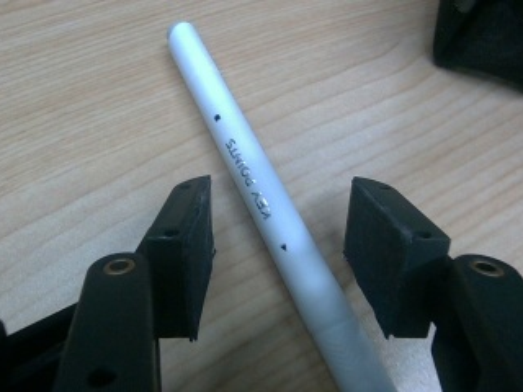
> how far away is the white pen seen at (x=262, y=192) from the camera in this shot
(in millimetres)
105 mm
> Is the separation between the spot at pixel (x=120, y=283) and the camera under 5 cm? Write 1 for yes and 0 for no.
0
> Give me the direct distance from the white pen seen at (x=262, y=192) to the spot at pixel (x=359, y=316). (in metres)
0.044 m
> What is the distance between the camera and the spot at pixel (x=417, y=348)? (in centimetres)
9.8 cm
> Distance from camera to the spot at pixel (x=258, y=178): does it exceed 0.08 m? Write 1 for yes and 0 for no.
1
